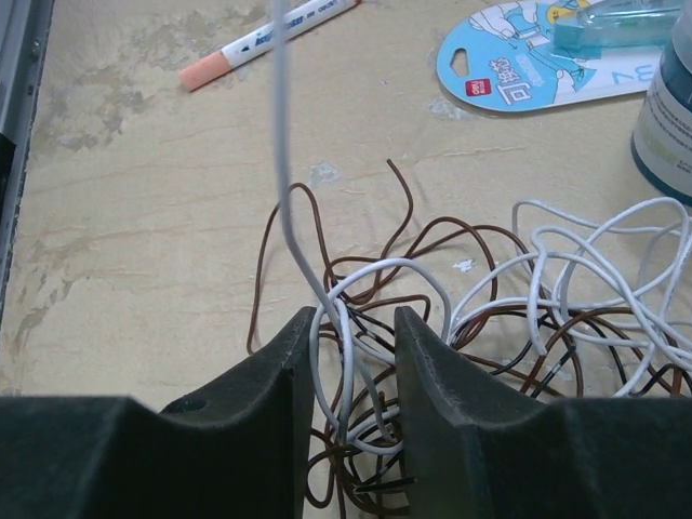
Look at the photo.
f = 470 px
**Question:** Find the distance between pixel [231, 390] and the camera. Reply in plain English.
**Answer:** Looks like 8.1 cm.

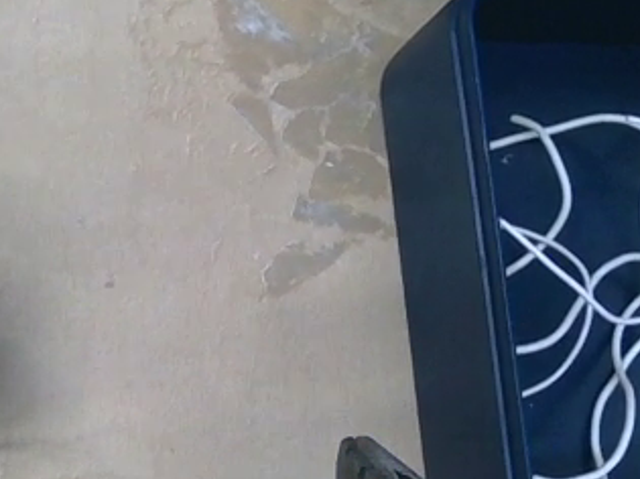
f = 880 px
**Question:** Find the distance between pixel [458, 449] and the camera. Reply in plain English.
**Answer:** Looks like 27.8 cm.

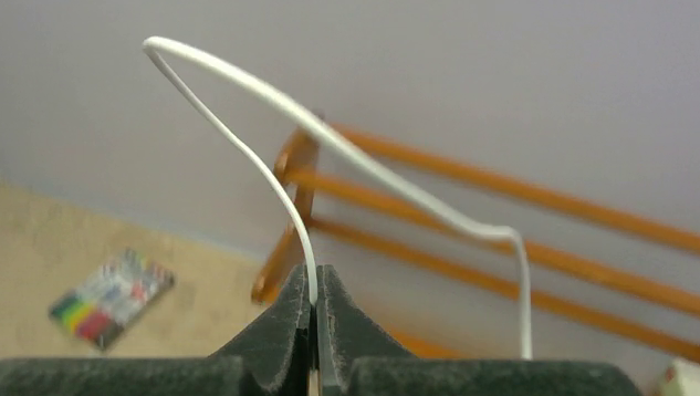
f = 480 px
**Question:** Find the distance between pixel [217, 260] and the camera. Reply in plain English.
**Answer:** Looks like 73.2 cm.

